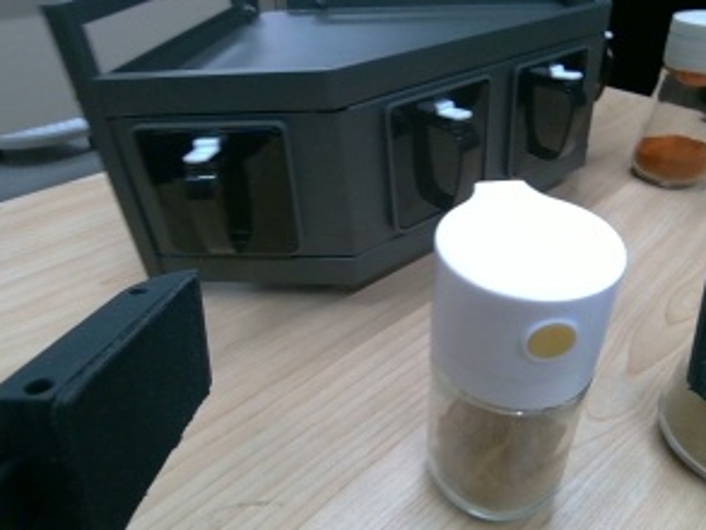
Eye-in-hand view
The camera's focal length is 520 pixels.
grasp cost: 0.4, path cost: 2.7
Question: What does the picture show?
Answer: A dark grey rack with small drawers stands on a light wooden surface, with a few seasoning jars nearby and black gripper fingers at the edges.

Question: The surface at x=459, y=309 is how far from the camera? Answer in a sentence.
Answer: That's 17.5cm.

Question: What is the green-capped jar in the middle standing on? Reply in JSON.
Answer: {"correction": "the jar's cap is white, not green", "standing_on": "light wooden surface"}

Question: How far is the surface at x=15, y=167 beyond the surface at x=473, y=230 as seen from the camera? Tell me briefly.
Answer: Around 188.3cm, I think.

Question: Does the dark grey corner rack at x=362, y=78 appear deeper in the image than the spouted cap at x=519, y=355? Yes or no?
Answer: Yes

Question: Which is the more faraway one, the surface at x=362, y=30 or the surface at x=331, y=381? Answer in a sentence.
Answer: The farther one is the surface at x=362, y=30.

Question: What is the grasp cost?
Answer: The grasp cost is 0.4.

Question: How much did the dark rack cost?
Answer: I can't tell its price from the photo.

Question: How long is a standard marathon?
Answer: A standard marathon is about 42.2 kilometres long.

